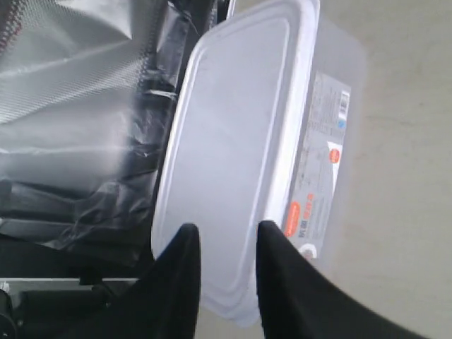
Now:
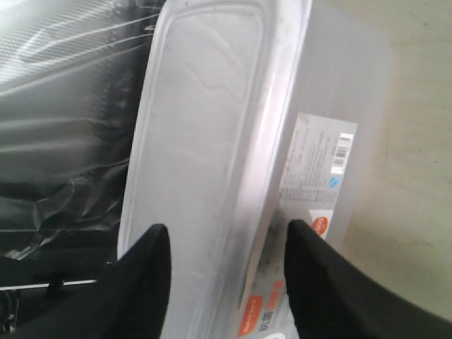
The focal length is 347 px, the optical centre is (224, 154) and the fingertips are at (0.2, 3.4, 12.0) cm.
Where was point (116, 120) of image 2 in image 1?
[149, 138]
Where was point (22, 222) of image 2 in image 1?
[63, 217]
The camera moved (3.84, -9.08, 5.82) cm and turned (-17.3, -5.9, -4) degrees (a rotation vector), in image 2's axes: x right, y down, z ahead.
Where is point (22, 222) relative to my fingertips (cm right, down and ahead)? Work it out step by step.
Match in image 1: (63, 217)
Lens distortion: small
Without the rotation = (63, 217) rotated by (17.3, 5.9, 4) degrees = (105, 101)
Parallax in y = 101 - 222 = -121 px
Pixels from centre = 101 - 154 = -53 px
Depth = (focal length * move down - pixels from centre * move ahead) / parallax = (347 * (-9.08) - (-53) * 5.82) / (-121) = (-3150.76 - (-308.46)) / (-121) = -2842.3 / (-121) = 23.5 cm
Right of the camera ~ -13.5 cm
Down from the camera ~ 4.5 cm
Offset = (right, down, depth) - fingertips = (-13.5, 4.5, 23.5) - (0.2, 3.4, 12.0) = (-13.7, 1.1, 11.5) cm
Is that point where the fingertips would close? no
